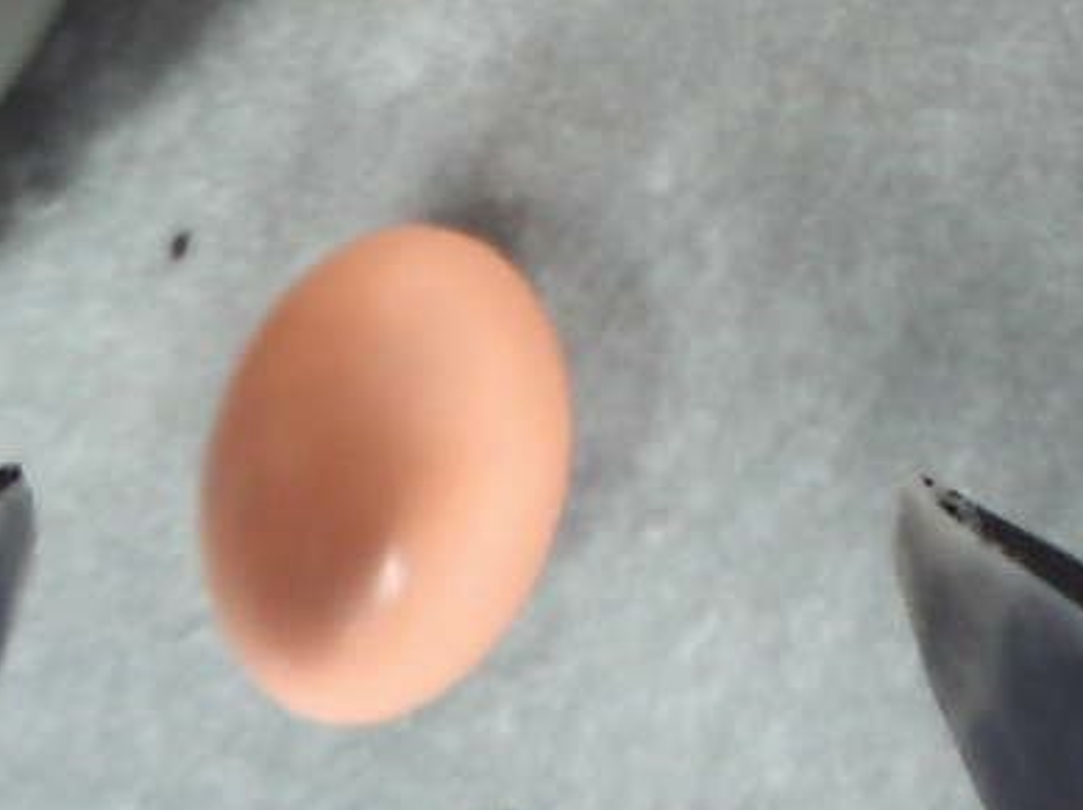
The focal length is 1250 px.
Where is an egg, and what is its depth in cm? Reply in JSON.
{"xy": [388, 474], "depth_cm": 13.8}
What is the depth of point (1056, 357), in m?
0.161
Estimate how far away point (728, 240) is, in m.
0.168
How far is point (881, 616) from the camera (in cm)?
16.3
